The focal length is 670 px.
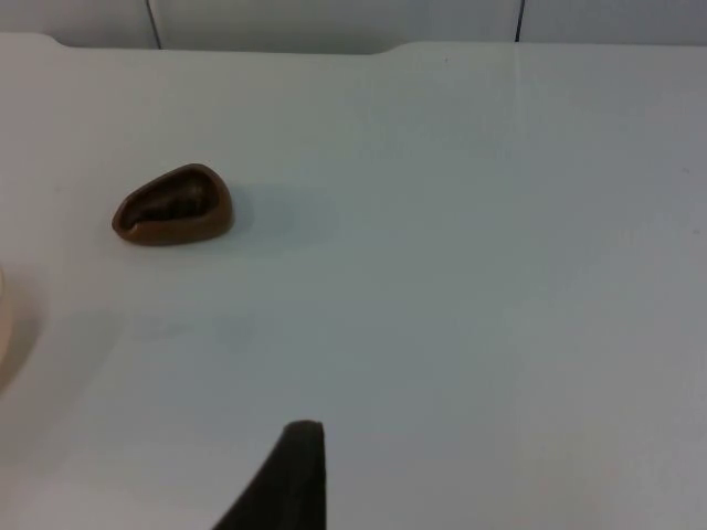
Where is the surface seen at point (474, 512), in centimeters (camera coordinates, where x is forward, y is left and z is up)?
(39.0, -7.0, -13.2)

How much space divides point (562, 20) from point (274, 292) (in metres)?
0.441

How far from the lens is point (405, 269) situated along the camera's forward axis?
20.34 inches

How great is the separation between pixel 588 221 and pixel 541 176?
63mm

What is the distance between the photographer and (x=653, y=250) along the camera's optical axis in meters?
0.522

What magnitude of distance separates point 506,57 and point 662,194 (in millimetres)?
239

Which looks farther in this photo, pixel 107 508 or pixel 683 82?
pixel 683 82

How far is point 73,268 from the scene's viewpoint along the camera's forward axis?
0.531 meters

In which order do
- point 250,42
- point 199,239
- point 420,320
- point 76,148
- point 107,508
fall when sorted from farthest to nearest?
point 250,42, point 76,148, point 199,239, point 420,320, point 107,508

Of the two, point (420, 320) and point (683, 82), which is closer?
point (420, 320)

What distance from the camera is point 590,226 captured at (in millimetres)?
541

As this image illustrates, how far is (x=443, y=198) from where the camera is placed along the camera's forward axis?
22.41 inches

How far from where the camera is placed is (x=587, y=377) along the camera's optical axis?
0.448m

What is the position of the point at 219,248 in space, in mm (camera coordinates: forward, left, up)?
(539, 107, 28)

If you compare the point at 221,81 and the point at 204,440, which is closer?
the point at 204,440

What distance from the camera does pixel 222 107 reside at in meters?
0.668

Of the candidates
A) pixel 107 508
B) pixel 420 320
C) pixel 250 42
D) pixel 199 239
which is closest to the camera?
pixel 107 508

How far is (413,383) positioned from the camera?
0.449 m

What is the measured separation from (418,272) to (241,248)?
0.468ft

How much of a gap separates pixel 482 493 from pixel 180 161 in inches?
15.55

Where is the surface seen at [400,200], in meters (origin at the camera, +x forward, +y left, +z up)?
(0.570, -0.041, 0.071)

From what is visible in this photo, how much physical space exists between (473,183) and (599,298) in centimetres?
15.2

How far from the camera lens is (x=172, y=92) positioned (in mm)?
689
